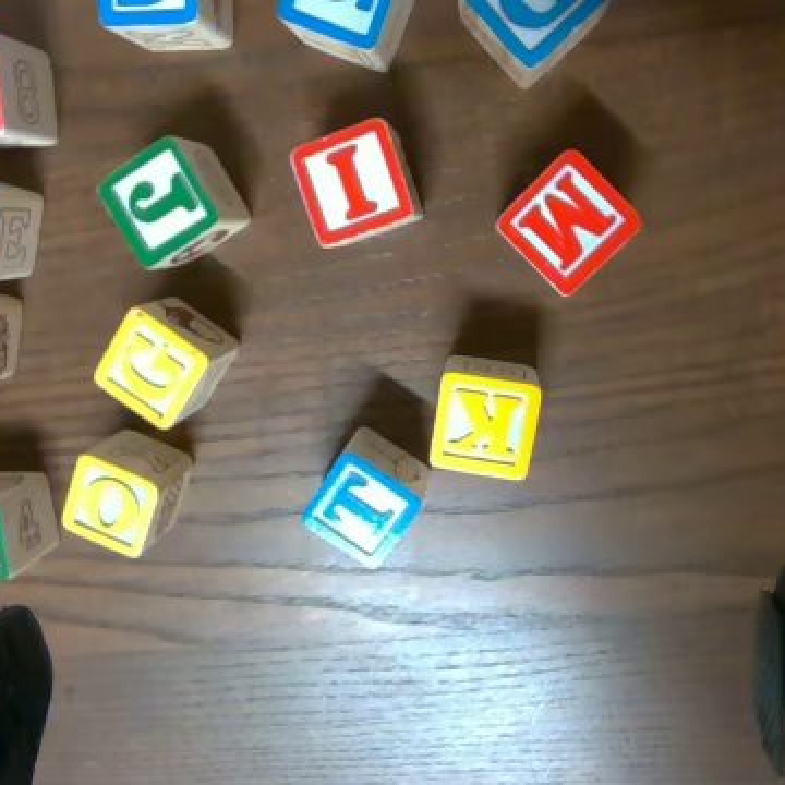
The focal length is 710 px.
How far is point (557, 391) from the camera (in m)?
0.239
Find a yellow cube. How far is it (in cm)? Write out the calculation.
Pixel: (491, 393)
Edge pixels: (477, 475), (496, 363)
Apparent size = √((496 − 477)² + (475 − 363)²) = 114 px
True size ≈ 3.5 cm
Depth = focal length × true size ÷ apparent size = 710 × 3.5 ÷ 114 = 21.8 cm
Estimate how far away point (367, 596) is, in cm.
26.6
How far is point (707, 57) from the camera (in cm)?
21.0
